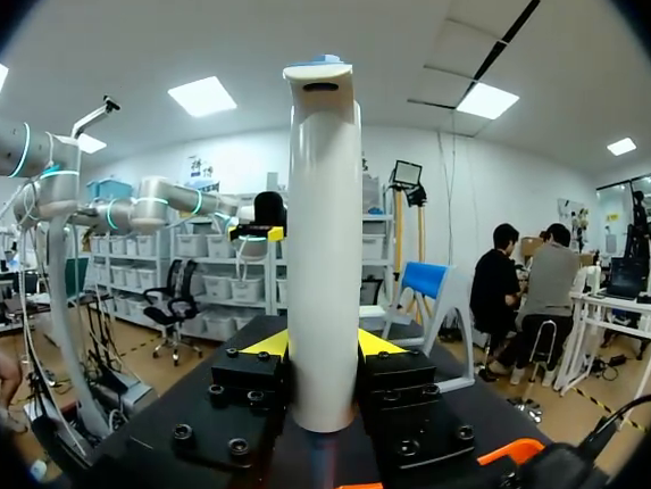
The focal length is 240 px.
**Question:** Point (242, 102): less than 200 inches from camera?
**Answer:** Yes.

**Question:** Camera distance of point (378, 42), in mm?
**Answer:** 1336

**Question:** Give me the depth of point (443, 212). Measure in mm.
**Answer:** 2657

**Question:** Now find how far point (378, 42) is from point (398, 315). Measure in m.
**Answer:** 1.902

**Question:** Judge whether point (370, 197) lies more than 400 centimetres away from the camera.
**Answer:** No.

